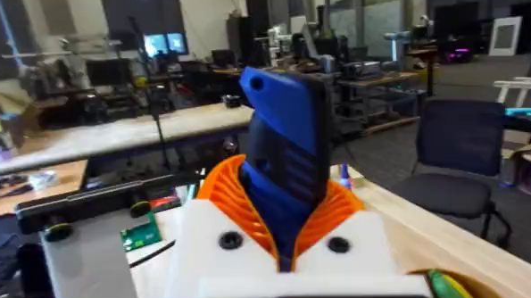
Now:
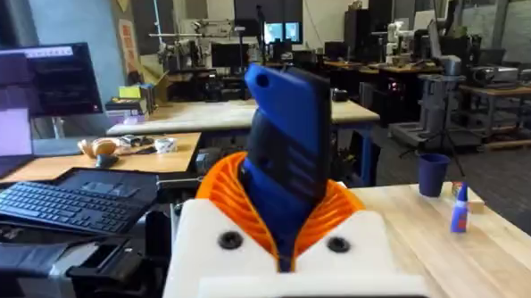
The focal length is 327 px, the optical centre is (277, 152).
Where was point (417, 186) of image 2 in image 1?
hidden
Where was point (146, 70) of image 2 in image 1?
[6, 99]
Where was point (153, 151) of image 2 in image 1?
[29, 189]
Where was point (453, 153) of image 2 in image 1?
[342, 141]
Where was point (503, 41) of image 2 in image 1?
[365, 39]
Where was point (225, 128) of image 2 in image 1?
[115, 150]
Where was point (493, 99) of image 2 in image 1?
[365, 89]
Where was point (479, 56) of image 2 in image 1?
[348, 54]
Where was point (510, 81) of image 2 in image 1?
[375, 73]
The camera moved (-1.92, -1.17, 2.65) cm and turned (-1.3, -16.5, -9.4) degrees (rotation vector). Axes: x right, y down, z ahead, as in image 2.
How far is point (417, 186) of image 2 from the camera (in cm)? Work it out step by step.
Same point in image 1: hidden, so can't triangulate
Estimated depth ≈ 95.0 cm
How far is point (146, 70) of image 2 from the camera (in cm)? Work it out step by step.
Same point in image 1: (6, 99)
Lens distortion: small
With the camera's turn undone = (6, 99) rotated by (1.3, 16.5, 9.4) degrees = (146, 71)
Parallax in y = 71 - 70 = 1 px, too small to triangulate
Estimated depth ≈ 310.2 cm
